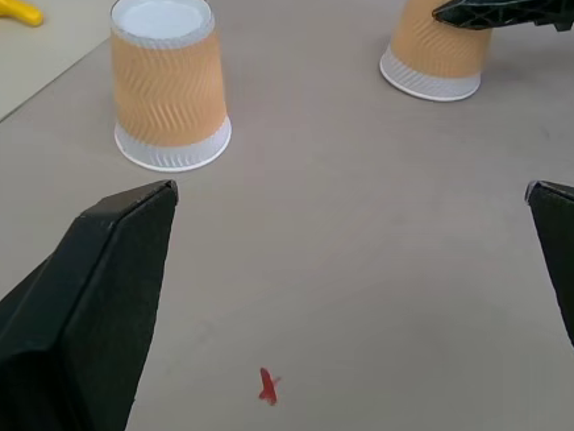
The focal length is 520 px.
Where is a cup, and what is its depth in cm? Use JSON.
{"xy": [173, 124], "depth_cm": 28.9}
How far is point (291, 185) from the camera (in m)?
0.307
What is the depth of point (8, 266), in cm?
25.2
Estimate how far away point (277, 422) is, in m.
0.215
